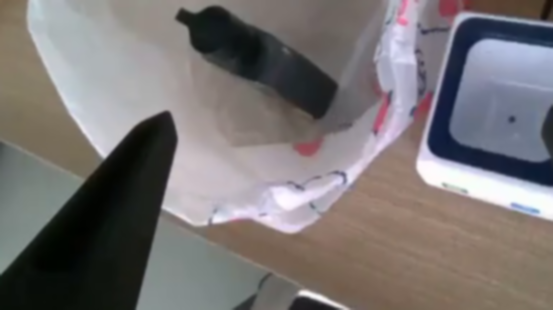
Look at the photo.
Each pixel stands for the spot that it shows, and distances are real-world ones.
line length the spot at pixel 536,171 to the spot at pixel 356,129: 10.9 centimeters.
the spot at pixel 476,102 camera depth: 27.6 centimeters.
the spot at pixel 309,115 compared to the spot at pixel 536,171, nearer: The spot at pixel 536,171.
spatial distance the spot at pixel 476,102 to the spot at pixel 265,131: 18.5 centimeters.
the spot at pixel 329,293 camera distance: 36.0 centimeters.
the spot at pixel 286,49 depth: 30.9 centimeters.
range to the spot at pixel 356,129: 29.9 centimeters.
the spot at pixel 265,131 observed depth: 40.6 centimeters.
